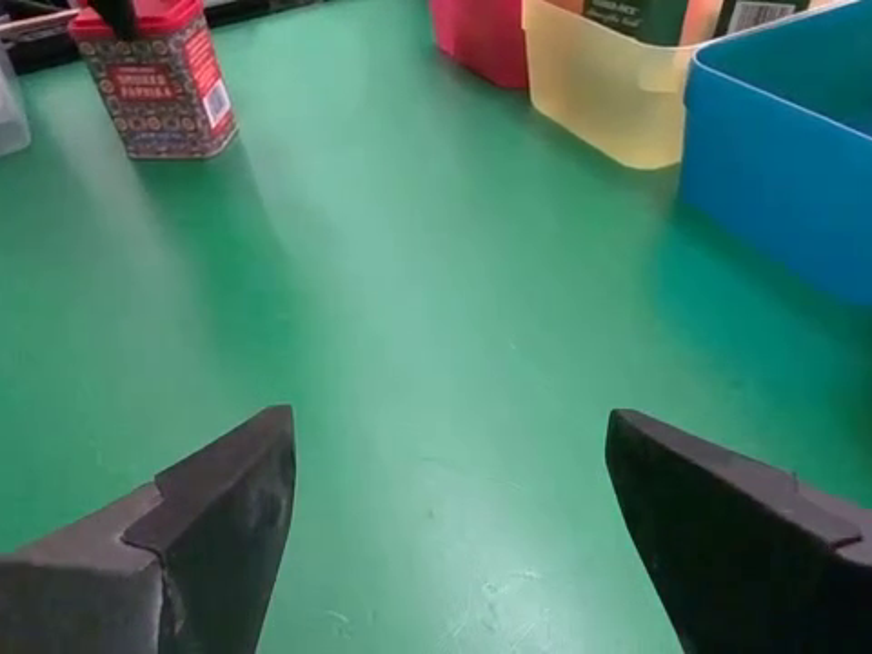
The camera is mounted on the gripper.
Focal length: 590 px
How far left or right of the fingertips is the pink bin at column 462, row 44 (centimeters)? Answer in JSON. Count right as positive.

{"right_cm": 3.1}

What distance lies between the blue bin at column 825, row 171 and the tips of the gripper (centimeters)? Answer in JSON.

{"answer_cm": 19.3}

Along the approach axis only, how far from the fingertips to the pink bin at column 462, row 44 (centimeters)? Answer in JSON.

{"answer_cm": 36.7}

